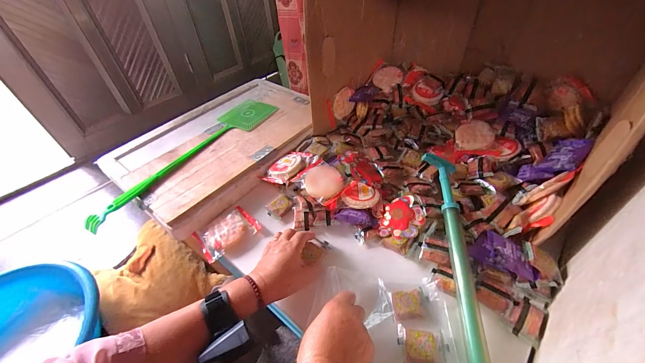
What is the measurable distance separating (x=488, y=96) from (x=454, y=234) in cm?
35.6

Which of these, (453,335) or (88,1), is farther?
(88,1)

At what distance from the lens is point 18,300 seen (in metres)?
0.610

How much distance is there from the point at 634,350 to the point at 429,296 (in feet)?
0.812

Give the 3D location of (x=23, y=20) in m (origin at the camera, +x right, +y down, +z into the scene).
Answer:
(-1.399, -0.750, 1.328)

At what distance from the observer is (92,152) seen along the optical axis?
1.577 m

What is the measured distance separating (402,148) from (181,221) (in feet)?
1.702

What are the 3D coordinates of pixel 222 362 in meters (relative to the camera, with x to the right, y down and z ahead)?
(-0.125, 0.225, 0.353)

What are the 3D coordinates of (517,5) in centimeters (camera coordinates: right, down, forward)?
(39.6, -35.7, 57.6)

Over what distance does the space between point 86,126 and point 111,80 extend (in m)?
0.290

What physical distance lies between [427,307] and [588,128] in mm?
440

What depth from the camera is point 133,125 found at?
1656 millimetres

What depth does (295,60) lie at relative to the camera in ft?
3.761

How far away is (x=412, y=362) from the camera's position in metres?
0.390

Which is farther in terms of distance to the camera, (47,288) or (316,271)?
(47,288)

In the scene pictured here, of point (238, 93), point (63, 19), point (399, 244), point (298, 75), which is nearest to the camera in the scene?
point (399, 244)

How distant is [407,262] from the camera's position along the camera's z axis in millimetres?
498

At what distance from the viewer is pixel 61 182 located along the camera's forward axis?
1.504 metres

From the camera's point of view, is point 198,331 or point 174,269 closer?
point 198,331

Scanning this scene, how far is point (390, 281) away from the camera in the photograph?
18.97 inches

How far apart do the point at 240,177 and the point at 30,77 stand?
1.566 metres

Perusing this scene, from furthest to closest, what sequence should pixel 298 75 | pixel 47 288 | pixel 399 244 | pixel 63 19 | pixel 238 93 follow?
1. pixel 63 19
2. pixel 298 75
3. pixel 238 93
4. pixel 47 288
5. pixel 399 244

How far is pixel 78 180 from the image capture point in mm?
1510
